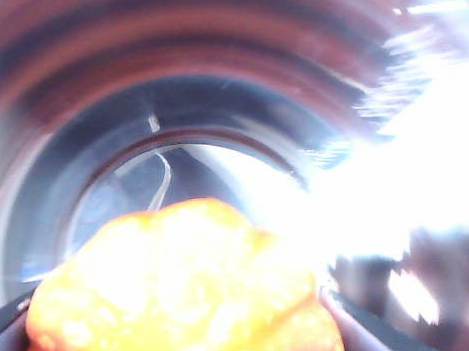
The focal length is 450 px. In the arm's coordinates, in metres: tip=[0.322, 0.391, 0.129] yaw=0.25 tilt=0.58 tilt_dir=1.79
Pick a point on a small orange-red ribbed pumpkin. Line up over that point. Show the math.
Small orange-red ribbed pumpkin: at (184, 333)
Spot straight below the gripper: (181, 299)
Gap right in the image ≈ 0.000 m
Gap up in the image ≈ -0.008 m
Image right, in the arm's axes = (cos(yaw), sin(yaw)) = (cos(0.25), sin(0.25)) = (0.969, 0.247)
Image up, in the arm's axes = (-sin(yaw), cos(yaw)) = (-0.247, 0.969)
Move = gap right × image right + gap up × image up = 0.000 × (0.969, 0.247) + (-0.008) × (-0.247, 0.969) = (0.002, -0.008) m
Target = tip + move = (0.322, 0.391) + (0.002, -0.008) = (0.324, 0.383) m
Length of the move = √(0.002² + (-0.008)²) = 0.008 m
Lined up before moving (within 0.02 m)? 0.008 < 0.02, so yes
